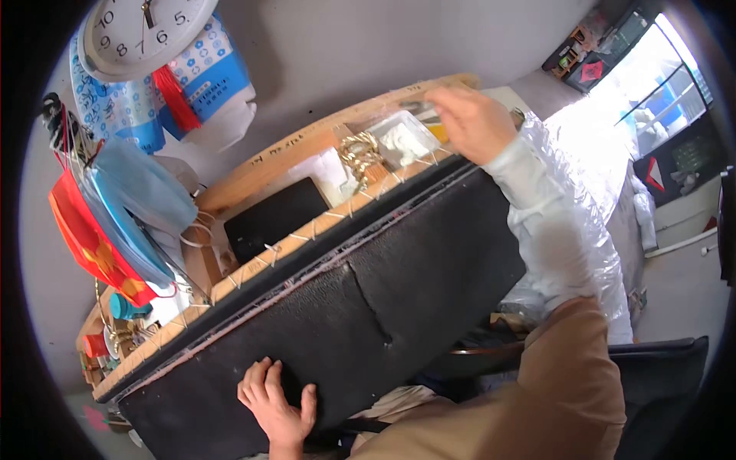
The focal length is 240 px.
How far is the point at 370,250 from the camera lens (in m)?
0.34

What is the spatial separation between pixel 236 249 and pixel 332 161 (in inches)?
8.21

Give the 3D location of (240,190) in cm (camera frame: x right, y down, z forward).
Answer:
(-20.1, -5.2, 29.6)

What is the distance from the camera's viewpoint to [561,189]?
218 mm

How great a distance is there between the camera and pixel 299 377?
0.933ft

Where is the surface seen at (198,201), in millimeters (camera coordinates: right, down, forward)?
(-268, -37, 272)

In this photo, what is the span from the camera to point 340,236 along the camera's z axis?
0.884ft

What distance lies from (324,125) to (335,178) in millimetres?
89

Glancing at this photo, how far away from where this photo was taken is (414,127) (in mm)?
387

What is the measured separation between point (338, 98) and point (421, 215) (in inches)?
13.92

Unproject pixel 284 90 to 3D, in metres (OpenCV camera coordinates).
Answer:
(-0.190, -0.272, 0.386)

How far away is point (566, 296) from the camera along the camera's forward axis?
22.3 centimetres

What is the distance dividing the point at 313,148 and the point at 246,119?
11.3cm

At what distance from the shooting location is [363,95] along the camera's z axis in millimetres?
533

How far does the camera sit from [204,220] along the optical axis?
0.936 feet

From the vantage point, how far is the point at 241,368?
268mm

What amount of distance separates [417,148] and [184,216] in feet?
1.24

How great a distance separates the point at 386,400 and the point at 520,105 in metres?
1.05
